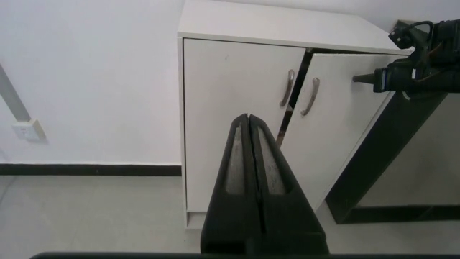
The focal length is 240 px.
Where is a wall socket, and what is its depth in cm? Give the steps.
Position in the image: (27, 129)
Opposite edges: (16, 133), (41, 128)
Size in the image = sqrt((41 - 16)^2 + (133 - 128)^2) = 25 px
Real size: about 9.8 cm
Distance from the camera = focal length * real size / size in the image = 240 * 9.8 / 25 = 94.1 cm
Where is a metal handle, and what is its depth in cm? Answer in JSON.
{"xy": [304, 112], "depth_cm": 59.2}
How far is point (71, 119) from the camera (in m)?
0.899
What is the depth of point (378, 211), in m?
1.042
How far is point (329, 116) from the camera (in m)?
0.618
